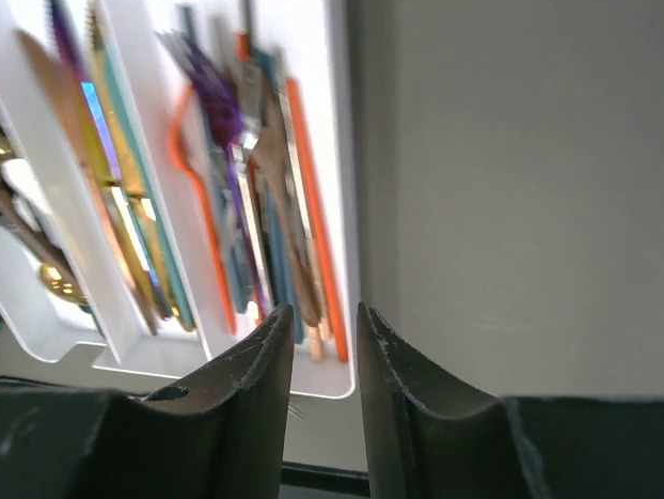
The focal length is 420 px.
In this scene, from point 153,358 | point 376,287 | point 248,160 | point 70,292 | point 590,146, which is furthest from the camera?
point 153,358

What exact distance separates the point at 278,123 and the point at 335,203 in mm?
54

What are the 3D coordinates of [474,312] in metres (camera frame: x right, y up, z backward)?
(0.090, -0.040, -0.263)

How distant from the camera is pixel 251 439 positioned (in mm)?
65

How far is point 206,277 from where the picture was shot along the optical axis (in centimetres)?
27.7

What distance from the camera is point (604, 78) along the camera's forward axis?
0.18 meters

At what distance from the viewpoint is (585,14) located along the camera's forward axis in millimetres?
174

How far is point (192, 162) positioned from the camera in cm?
24.2

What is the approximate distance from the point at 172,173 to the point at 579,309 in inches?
9.86

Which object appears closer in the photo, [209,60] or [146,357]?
[209,60]

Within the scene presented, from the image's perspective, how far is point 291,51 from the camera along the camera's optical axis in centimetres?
20.5

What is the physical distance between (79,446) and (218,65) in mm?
217

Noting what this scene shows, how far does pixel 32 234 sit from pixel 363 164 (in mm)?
222

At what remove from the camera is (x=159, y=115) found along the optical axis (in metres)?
0.23

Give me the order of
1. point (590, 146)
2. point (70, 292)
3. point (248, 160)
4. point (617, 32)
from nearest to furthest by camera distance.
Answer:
point (617, 32) → point (590, 146) → point (248, 160) → point (70, 292)

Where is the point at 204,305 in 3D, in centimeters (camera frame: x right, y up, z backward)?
(-8.5, -3.7, -28.0)

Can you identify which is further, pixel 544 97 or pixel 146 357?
pixel 146 357

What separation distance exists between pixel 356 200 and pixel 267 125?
0.06 m

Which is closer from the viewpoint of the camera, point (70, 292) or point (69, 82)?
point (69, 82)

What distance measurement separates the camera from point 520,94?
19.5cm

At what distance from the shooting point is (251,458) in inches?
2.59

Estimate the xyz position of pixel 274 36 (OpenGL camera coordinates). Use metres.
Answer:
(-0.028, 0.103, -0.204)

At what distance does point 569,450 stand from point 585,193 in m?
0.22
